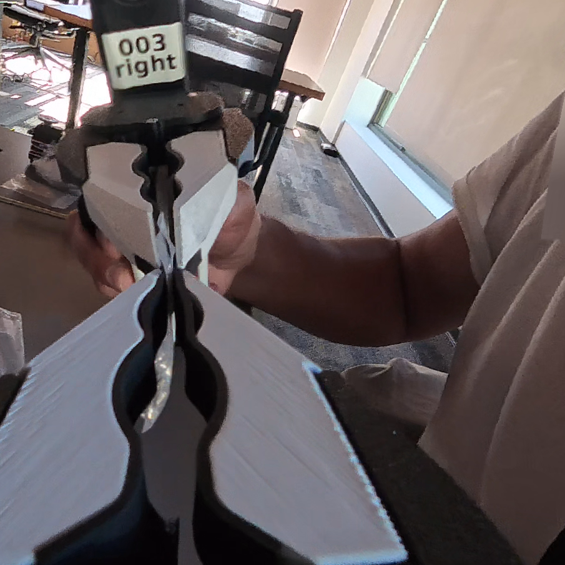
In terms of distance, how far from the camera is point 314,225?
3271 millimetres

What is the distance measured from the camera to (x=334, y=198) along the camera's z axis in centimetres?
398.0

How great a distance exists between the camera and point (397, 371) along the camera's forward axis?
546mm

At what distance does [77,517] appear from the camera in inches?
2.42

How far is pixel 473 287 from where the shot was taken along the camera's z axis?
1.441ft

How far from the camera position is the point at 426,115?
3.863 metres

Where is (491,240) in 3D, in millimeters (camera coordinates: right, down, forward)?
(142, -27, 405)

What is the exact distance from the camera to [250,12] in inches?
76.29

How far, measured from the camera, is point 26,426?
7.4 cm

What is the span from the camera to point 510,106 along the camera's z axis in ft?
9.831

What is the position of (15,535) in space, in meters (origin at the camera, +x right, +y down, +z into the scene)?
(-0.035, 0.033, 0.058)
